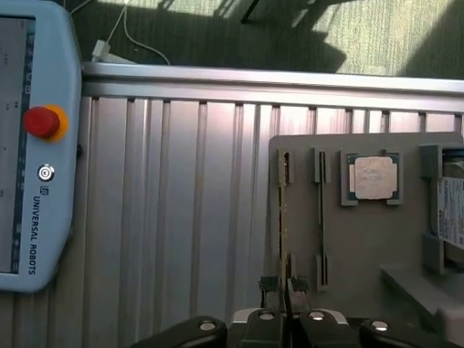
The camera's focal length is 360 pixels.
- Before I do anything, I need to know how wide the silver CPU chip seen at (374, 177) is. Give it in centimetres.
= 4.9
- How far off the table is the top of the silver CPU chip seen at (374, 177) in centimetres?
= 1.8
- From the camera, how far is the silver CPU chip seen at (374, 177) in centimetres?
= 37.1
